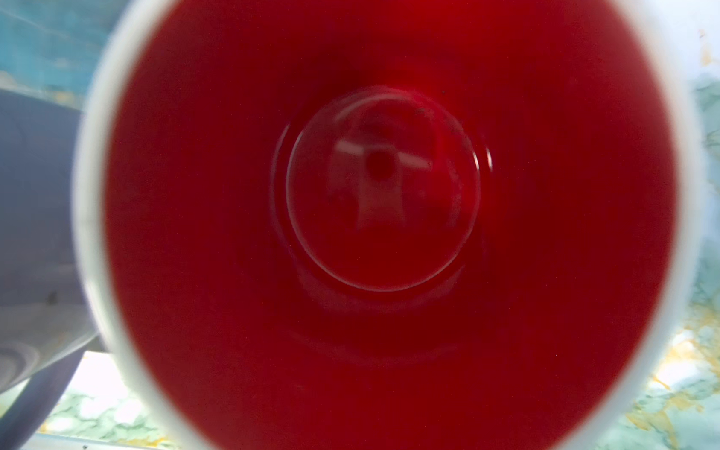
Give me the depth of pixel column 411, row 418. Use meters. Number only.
0.070
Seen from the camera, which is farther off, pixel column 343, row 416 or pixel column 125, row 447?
pixel column 125, row 447
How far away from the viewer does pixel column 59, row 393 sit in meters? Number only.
0.131
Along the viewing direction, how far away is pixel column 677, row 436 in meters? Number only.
0.152
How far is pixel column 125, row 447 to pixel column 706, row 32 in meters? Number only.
0.358
